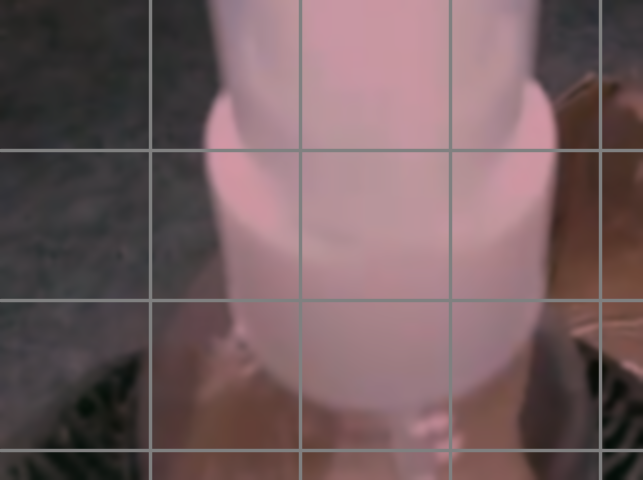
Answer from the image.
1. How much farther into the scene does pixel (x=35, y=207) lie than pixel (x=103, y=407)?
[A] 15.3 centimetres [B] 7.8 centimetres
A
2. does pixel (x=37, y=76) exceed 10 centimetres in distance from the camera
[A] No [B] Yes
B
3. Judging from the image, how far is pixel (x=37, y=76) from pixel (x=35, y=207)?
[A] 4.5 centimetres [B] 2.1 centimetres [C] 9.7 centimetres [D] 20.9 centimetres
A
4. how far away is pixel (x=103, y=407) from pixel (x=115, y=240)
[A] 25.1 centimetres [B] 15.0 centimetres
B
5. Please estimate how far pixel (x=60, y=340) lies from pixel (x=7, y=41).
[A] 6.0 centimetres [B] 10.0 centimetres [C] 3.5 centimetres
B
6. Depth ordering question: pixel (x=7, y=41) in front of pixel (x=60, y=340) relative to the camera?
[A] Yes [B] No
B
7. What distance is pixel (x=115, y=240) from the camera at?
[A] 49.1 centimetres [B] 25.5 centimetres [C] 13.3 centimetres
B
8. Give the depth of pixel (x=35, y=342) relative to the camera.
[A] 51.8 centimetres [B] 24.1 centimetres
B
